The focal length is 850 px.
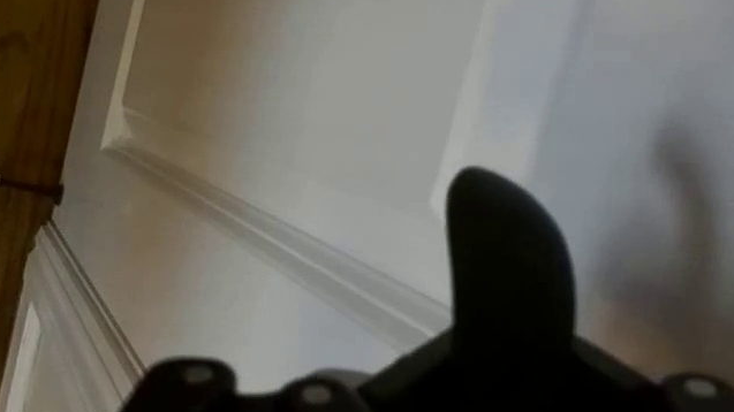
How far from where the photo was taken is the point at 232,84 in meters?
0.488

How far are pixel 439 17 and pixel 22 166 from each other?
31.41 inches

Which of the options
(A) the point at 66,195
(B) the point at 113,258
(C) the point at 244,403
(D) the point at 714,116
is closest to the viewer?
(C) the point at 244,403

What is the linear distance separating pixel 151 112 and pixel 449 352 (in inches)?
21.35

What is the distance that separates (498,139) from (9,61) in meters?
0.839

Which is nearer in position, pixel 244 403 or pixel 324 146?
pixel 244 403

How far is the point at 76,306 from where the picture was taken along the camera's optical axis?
687 mm

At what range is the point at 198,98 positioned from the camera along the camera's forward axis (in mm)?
538

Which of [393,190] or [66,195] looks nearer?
[393,190]

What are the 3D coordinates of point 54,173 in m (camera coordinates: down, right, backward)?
(-0.038, -0.368, -0.991)

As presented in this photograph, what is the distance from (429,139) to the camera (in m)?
0.286

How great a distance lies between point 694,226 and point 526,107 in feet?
0.240

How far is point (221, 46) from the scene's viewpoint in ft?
1.709

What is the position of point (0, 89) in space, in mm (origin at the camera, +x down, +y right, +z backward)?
(-131, -412, -953)

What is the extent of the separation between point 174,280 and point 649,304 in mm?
358

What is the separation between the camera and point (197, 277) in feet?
1.530

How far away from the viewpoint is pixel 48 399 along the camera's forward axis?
0.750m

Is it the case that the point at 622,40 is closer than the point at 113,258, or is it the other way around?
the point at 622,40

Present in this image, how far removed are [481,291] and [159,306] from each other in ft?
1.311

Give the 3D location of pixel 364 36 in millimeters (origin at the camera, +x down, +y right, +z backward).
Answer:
(-68, -1, -349)

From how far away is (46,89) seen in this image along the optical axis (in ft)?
3.197

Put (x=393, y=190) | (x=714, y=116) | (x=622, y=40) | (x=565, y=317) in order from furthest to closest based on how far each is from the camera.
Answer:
(x=393, y=190) > (x=622, y=40) > (x=714, y=116) > (x=565, y=317)

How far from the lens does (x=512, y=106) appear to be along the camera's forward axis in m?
0.250
